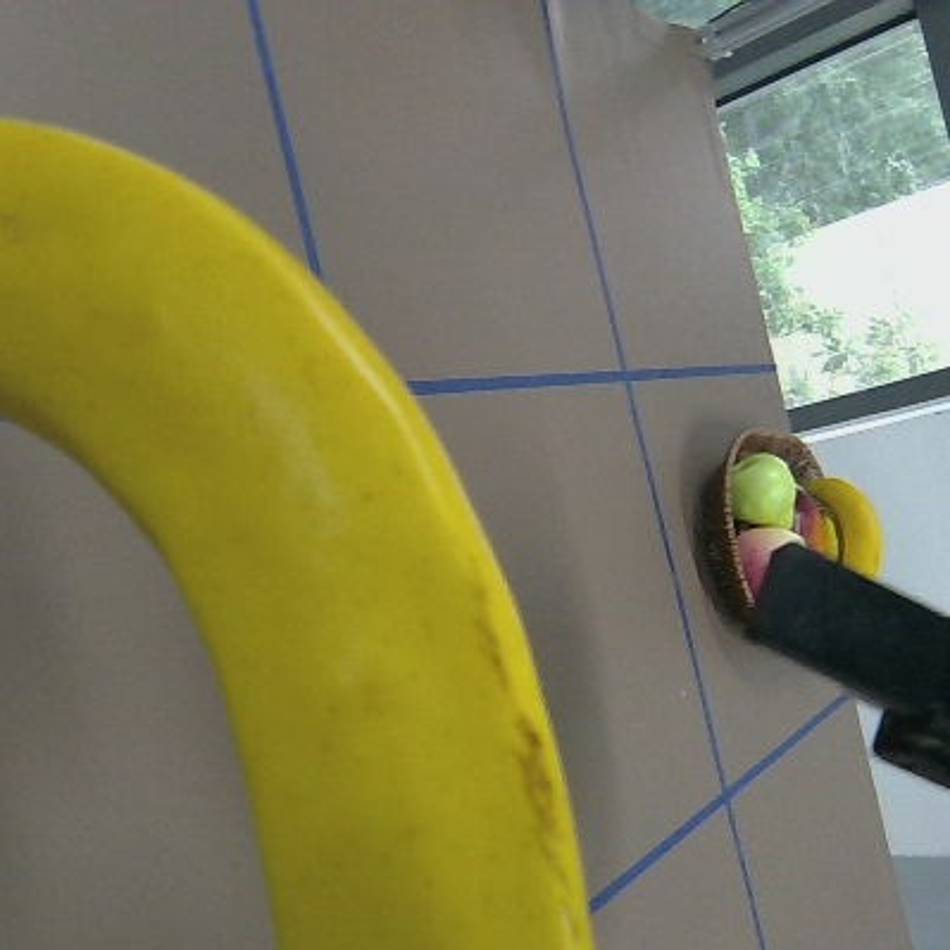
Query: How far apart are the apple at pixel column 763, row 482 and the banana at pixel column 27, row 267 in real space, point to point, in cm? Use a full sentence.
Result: The segment joining the apple at pixel column 763, row 482 and the banana at pixel column 27, row 267 has a length of 100.6 cm.
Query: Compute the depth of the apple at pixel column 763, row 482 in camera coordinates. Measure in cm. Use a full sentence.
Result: The apple at pixel column 763, row 482 has a depth from the camera of 105.8 cm.
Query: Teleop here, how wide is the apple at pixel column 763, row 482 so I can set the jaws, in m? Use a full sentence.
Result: A grasp on the apple at pixel column 763, row 482 requires a jaw opening of about 0.063 m.
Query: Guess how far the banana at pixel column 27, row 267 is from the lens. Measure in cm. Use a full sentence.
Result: The banana at pixel column 27, row 267 sits 14.2 cm from the camera.
